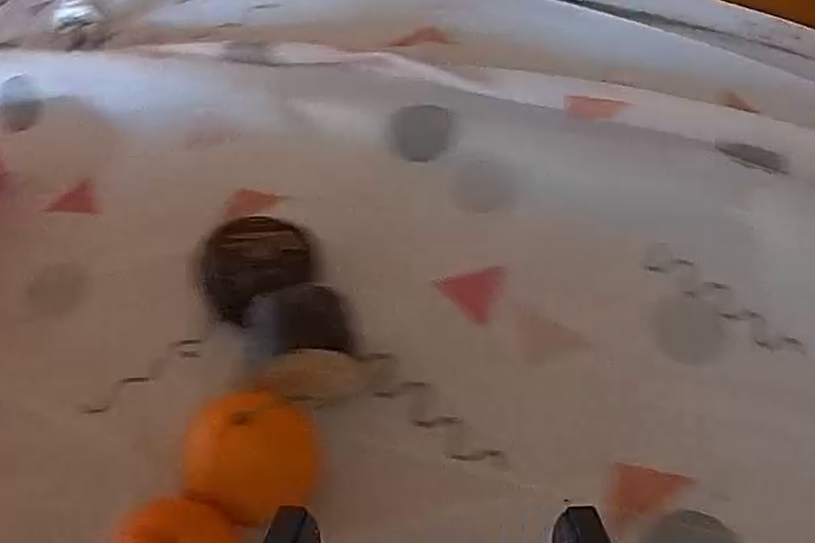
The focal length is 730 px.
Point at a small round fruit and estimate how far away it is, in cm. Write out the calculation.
Location: (249, 453)
Edges: (190, 425), (313, 486)
Size in the image = sqrt((313 - 190)^2 + (486 - 425)^2) = 137 px
Physical size: about 4.0 cm
Distance = focal length * physical size / size in the image = 730 * 4.0 / 137 = 21.3 cm
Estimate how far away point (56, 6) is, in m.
0.429
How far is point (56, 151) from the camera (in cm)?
32.0
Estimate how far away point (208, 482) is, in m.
0.195
